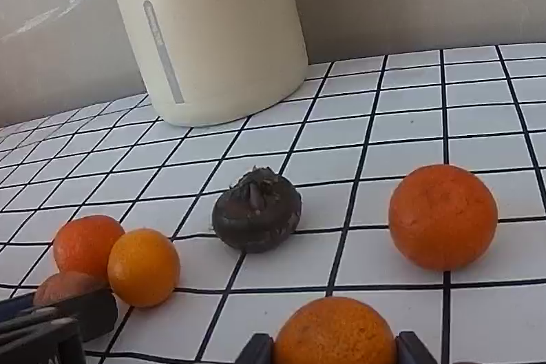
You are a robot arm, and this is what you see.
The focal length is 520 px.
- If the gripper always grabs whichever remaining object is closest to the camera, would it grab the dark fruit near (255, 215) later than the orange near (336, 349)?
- Yes
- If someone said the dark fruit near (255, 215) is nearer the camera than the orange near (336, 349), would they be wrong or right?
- Wrong
